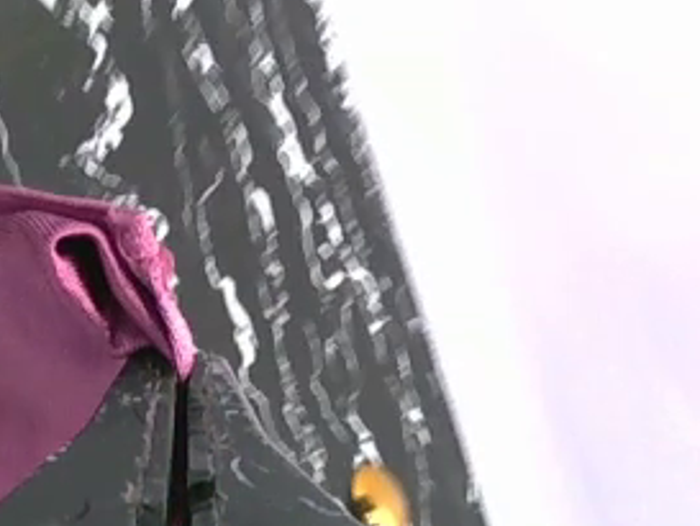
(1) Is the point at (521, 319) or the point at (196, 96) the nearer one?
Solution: The point at (196, 96)
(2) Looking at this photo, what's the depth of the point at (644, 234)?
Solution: Roughly 71.8 cm
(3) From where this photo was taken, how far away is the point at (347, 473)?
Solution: Roughly 63.7 cm
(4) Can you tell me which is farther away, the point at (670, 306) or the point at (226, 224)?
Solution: The point at (670, 306)
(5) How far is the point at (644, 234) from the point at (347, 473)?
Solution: Roughly 26.5 cm
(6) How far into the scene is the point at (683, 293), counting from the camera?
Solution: Roughly 71.4 cm
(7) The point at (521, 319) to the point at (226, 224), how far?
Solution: Roughly 26.9 cm
